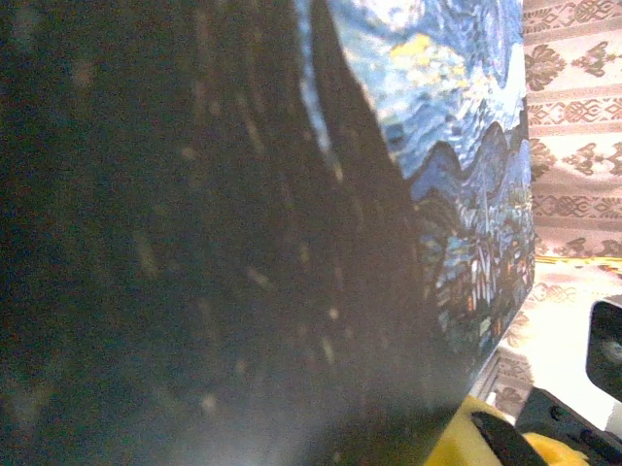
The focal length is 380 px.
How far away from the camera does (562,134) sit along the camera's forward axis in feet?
1.883

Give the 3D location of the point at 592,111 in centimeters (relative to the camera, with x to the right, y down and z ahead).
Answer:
(40.8, -18.0, 54.9)

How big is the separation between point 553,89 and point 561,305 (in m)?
0.336

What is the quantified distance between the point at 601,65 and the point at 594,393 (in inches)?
19.31

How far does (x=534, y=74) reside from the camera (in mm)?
588

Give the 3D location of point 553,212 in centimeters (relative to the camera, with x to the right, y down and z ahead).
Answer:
(37.6, -3.4, 59.0)

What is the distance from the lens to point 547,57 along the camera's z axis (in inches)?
22.61

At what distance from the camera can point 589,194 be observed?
22.07 inches

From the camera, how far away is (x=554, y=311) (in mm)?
600

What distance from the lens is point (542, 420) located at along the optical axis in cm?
17.7

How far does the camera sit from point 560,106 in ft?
1.875

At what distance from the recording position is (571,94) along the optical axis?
56.2cm

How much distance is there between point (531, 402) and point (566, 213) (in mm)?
496

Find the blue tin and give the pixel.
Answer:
[457,146]

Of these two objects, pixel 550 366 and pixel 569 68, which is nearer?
pixel 569 68

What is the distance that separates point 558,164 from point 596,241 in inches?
5.04

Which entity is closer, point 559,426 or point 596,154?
point 559,426

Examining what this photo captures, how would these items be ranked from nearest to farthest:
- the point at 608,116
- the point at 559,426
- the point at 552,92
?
the point at 559,426 → the point at 608,116 → the point at 552,92
